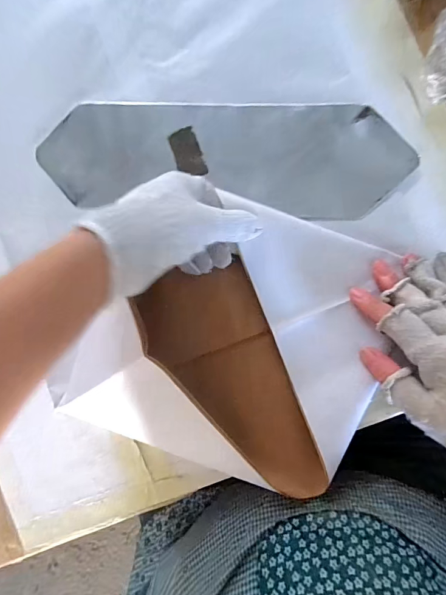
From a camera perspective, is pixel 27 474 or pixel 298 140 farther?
pixel 27 474

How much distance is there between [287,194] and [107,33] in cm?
22.9

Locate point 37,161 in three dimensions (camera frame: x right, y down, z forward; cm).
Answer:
(-17.7, -12.9, 34.6)

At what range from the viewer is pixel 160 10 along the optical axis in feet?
1.09

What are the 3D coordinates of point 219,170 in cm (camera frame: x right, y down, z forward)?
(-0.3, -11.2, 32.0)

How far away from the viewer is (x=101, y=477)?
1.116 ft

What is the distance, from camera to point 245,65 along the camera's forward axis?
0.32 meters

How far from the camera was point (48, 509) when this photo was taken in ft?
1.14

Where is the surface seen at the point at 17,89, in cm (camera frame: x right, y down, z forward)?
(-19.7, -20.0, 34.8)

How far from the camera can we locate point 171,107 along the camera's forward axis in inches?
12.89

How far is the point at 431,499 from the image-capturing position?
32.3cm

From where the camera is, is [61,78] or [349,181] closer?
[349,181]

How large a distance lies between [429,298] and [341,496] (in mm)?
178

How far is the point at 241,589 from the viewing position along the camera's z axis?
0.27m

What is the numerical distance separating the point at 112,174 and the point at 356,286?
0.24 meters

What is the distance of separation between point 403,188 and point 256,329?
0.17 m

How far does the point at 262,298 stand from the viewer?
0.30 m

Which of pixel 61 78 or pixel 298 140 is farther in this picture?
pixel 61 78

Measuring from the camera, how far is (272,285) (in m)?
0.30

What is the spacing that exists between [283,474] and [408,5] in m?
0.41

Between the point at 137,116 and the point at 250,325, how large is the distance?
0.706 ft
